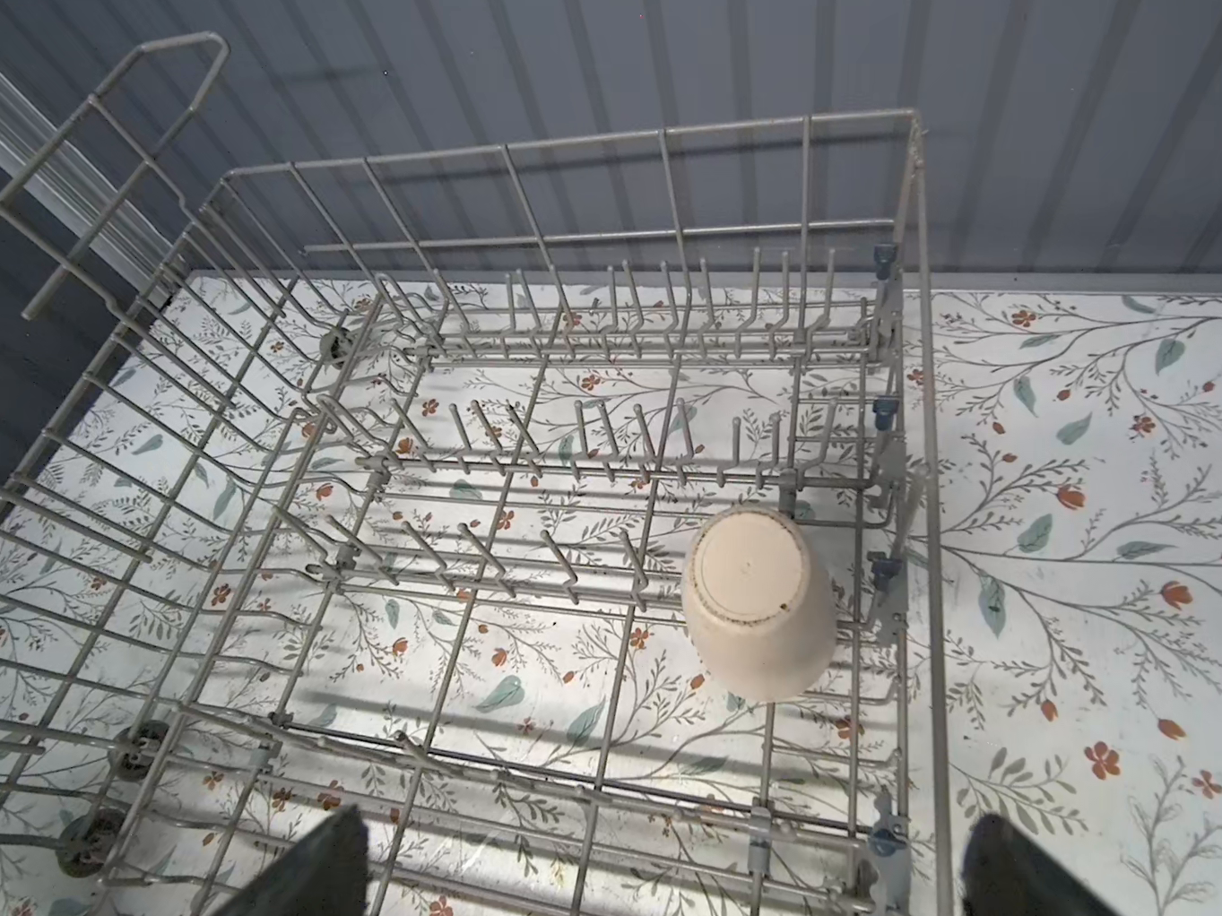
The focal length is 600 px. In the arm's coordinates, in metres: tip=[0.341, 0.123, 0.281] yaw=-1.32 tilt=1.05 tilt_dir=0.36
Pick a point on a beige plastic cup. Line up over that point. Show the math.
Beige plastic cup: pixel (754, 588)
Going straight down, the gripper lands at: (751, 892)
Offset right in the picture ≈ 0.016 m
Offset up in the picture ≈ 0.094 m
Picture right, in the arm's axes = (cos(yaw), sin(yaw)) = (cos(-1.32), sin(-1.32)) = (0.248, -0.969)
Picture up, in the arm's axes = (-sin(yaw), cos(yaw)) = (0.969, 0.248)
Move = offset right × picture right + offset up × picture up = 0.016 × (0.248, -0.969) + 0.094 × (0.969, 0.248) = (0.095, 0.008) m
Target = tip + move = (0.341, 0.123) + (0.095, 0.008) = (0.436, 0.131) m
Distance to move = √(0.095² + 0.008²) = 0.095 m
Lined up already (within 0.02 m)? 0.095 ≥ 0.02, so no
